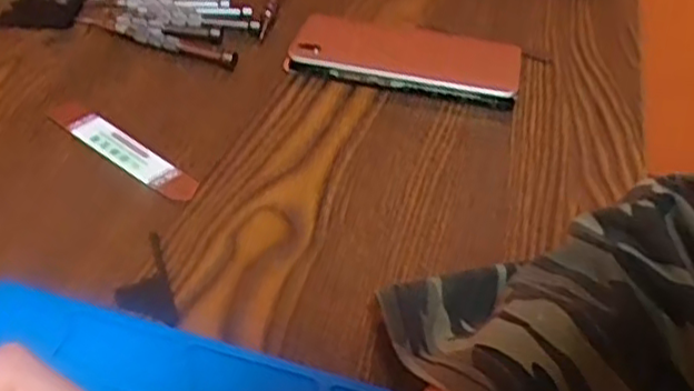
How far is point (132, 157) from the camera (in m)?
0.41
